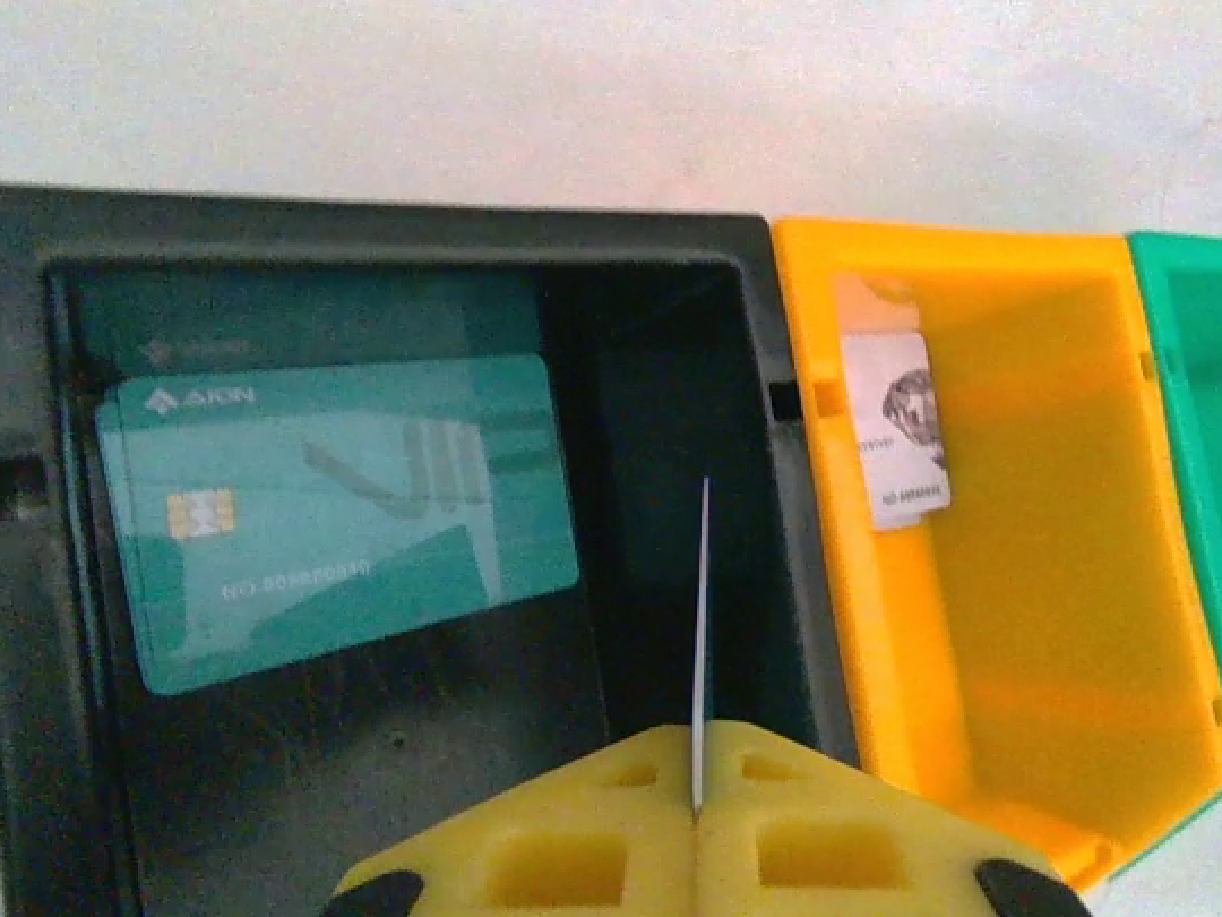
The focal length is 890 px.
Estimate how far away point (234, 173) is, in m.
0.185
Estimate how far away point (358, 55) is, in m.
0.203
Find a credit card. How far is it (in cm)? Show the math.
Position in the image: (317, 510)
Edges: (119, 542), (562, 464)
Size in pixels = sqrt((562 - 119)^2 + (542 - 464)^2) = 450 px
Physical size: about 8.6 cm
Depth = focal length * physical size / size in pixels = 890 * 8.6 / 450 = 17.0 cm
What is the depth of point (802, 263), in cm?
16.3
